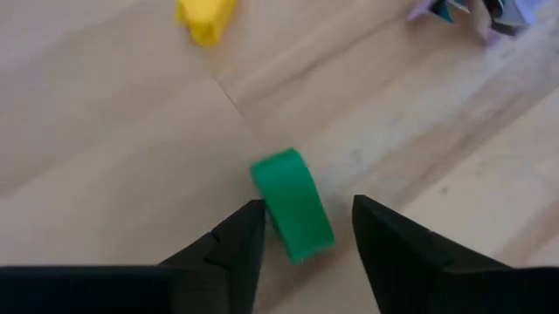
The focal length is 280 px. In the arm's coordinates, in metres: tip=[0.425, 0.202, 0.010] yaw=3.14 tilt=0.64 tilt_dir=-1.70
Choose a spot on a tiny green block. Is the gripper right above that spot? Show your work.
Tiny green block: at (293, 205)
Going straight down, the gripper lands at: (308, 207)
Gap right in the picture: about -0.008 m
Gap up in the picture: about -0.001 m
Picture right, in the arm's axes = (cos(yaw), sin(yaw)) = (cos(3.14), sin(3.14)) = (-1.000, 0.002)
Picture up, in the arm's axes = (-sin(yaw), cos(yaw)) = (-0.002, -1.000)
Move = gap right * picture right + gap up * picture up = -0.008 * (-1.000, 0.002) + (-0.001) * (-0.002, -1.000) = (0.008, 0.001) m
Goal = tip + move = (0.425, 0.202) + (0.008, 0.001) = (0.433, 0.203) m
Distance to move = sqrt(0.008^2 + 0.001^2) = 0.008 m
Lined up (within 0.02 m)? 0.008 < 0.02, so yes
